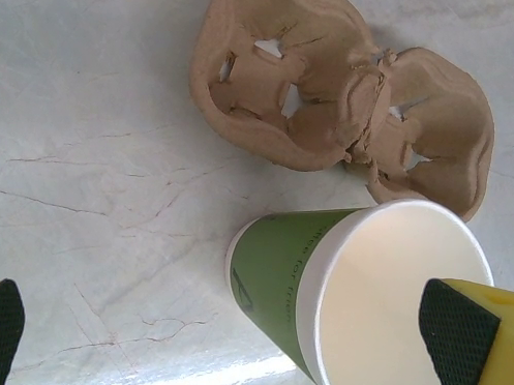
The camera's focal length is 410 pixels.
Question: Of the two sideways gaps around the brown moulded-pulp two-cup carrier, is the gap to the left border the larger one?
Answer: Yes.

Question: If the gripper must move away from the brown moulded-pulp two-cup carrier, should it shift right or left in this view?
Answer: Left.

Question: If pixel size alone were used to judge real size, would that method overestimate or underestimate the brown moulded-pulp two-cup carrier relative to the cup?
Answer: Underestimate.

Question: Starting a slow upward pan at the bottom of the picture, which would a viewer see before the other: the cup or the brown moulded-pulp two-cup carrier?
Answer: The cup.

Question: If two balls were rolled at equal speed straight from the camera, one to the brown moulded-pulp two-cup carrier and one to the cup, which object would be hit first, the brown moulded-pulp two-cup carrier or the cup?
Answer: The cup.

